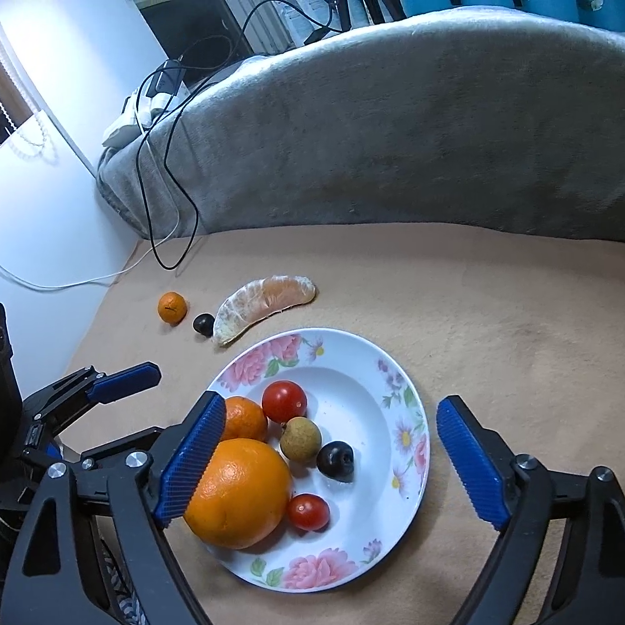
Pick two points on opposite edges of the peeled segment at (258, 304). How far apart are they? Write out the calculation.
True size ≈ 3.7 cm
Endpoints: (247, 283), (266, 317)
Apparent size = √((266 − 247)² + (317 − 283)²) = 39 px
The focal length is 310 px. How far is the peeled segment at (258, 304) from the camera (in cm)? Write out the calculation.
Depth = focal length × true size / apparent size = 310 × 3.7 / 39 = 29.4 cm
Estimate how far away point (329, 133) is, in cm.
23.2
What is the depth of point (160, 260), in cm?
45.7
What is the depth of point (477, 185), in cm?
21.9
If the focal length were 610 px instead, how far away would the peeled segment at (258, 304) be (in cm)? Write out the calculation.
Depth = focal length × true size / apparent size = 610 × 3.7 / 39 = 57.9 cm
